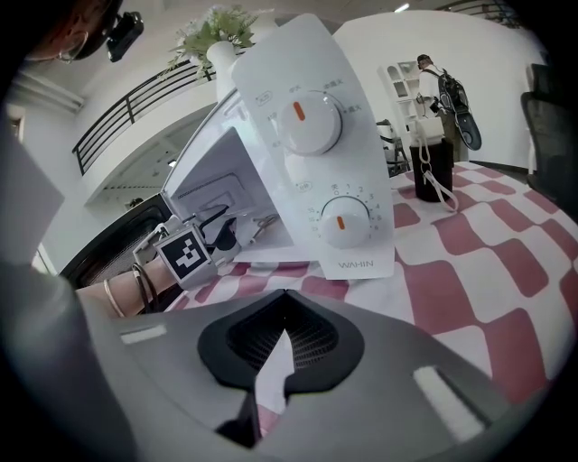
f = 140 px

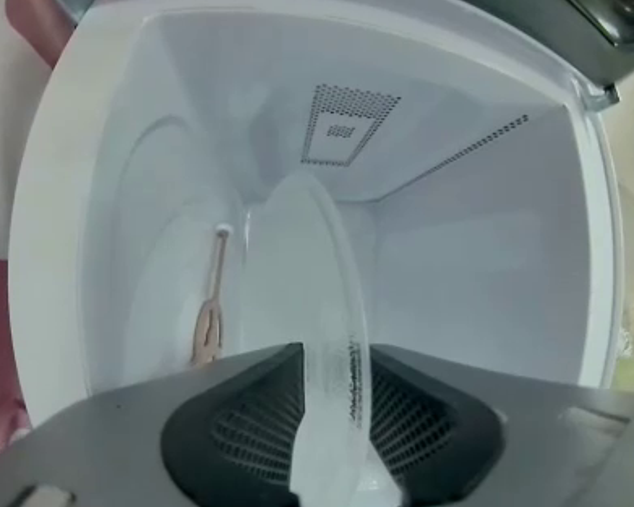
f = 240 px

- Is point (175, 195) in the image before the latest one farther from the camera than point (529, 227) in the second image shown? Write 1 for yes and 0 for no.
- 1
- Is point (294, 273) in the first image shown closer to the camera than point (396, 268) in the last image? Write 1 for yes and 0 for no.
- 1
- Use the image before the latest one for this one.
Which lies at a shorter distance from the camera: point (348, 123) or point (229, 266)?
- point (348, 123)
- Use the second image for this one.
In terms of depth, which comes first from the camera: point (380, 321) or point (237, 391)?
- point (237, 391)
